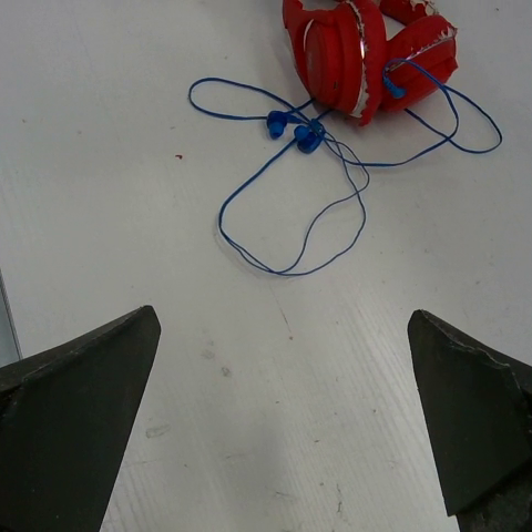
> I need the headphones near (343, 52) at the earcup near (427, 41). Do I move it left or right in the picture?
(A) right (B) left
(A) right
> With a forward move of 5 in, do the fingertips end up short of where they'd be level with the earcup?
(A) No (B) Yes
(B) Yes
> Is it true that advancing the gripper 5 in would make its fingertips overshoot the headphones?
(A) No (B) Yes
(A) No
